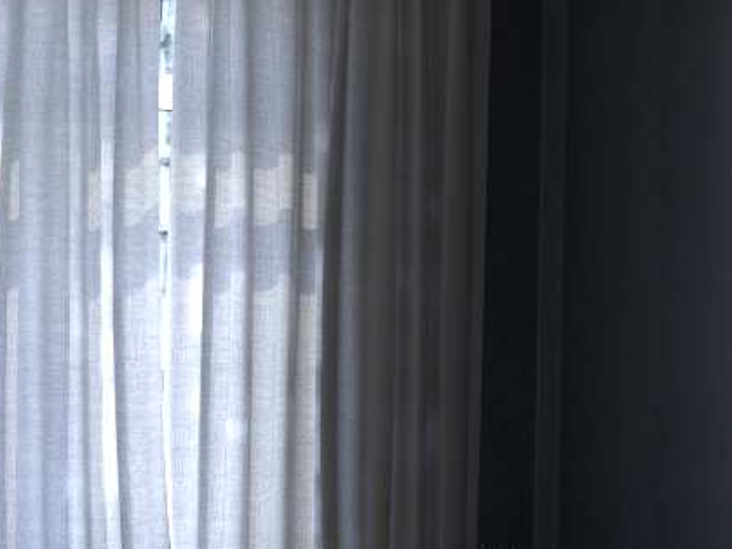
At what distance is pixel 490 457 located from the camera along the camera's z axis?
15.8 ft

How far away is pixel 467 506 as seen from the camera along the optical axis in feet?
15.1

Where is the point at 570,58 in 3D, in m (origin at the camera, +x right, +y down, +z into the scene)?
(0.60, -0.64, 4.66)

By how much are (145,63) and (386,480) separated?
54.6 inches

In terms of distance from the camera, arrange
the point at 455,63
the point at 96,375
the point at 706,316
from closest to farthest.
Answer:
the point at 706,316 → the point at 96,375 → the point at 455,63

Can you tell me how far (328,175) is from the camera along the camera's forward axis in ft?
14.7

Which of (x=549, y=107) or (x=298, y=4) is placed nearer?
(x=298, y=4)

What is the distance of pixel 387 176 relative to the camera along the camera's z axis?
178 inches

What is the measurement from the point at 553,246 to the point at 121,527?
155 centimetres

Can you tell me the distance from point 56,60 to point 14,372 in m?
0.89

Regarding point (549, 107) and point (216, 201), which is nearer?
point (216, 201)

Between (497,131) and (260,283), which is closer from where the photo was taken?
(260,283)

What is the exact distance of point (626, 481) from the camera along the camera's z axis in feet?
13.7

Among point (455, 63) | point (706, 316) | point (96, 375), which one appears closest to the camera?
point (706, 316)

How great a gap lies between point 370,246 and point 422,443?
59cm

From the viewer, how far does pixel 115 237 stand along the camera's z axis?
4.32 metres

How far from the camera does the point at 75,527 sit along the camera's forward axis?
4.30 m

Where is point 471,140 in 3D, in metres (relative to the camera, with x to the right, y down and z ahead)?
(0.31, -0.40, 4.61)

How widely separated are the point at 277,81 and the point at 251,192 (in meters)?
0.34

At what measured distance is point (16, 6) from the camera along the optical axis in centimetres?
428

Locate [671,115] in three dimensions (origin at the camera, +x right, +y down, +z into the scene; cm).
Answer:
(76, -40, 397)

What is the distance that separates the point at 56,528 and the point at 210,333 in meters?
0.70

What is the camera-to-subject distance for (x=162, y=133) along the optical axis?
4.80 metres
